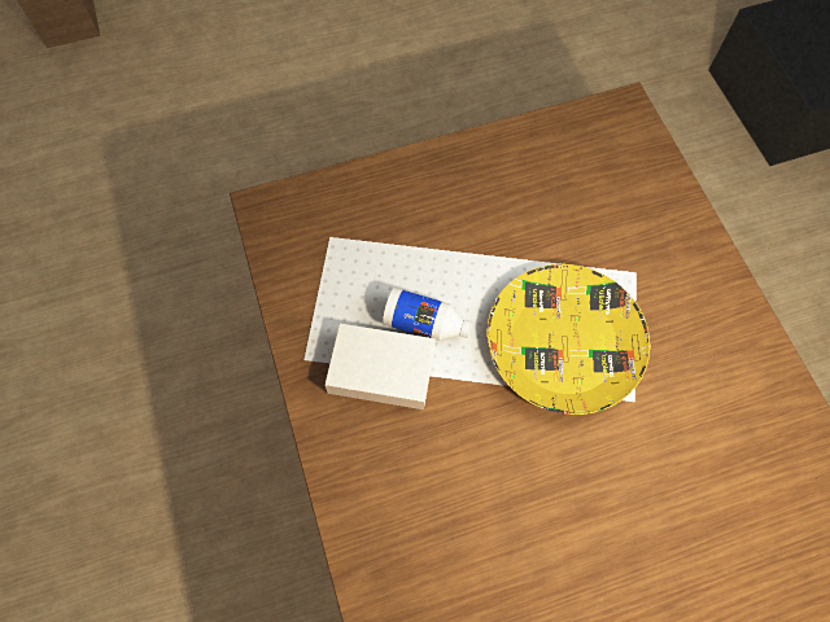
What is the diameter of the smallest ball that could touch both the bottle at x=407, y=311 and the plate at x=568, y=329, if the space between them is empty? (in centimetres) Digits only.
2.4
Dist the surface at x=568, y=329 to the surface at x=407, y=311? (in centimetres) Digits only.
27.5
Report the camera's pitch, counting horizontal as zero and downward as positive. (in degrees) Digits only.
66
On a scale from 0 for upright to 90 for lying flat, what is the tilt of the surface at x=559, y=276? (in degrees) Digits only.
53
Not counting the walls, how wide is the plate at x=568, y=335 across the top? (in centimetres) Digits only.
26.0
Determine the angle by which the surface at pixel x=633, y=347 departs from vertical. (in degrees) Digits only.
54
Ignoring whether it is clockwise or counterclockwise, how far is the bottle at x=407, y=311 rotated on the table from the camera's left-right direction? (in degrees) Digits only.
18
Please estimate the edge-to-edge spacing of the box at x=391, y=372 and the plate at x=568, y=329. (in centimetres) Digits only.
8.5
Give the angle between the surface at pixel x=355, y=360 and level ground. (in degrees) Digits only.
0
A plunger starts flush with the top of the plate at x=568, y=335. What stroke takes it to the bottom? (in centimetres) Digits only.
3.2
